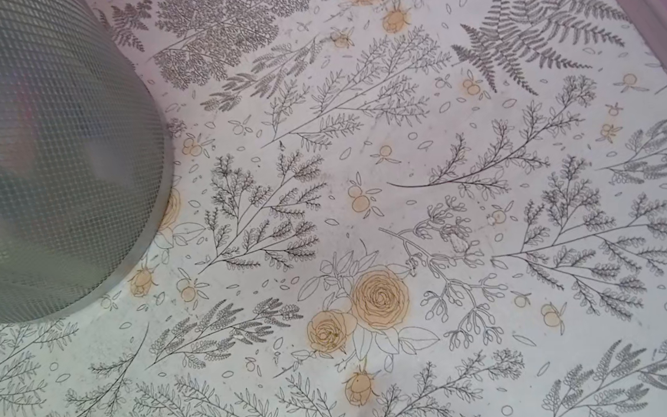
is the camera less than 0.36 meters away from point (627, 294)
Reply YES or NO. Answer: YES
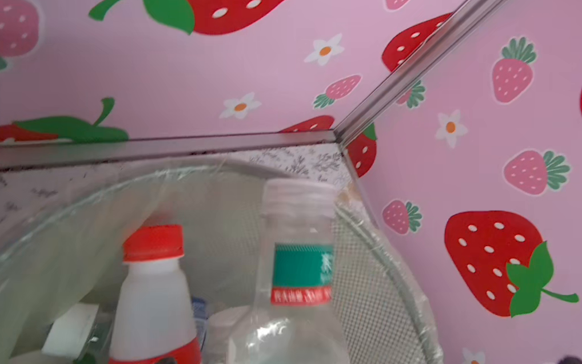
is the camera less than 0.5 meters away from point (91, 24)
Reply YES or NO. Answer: YES
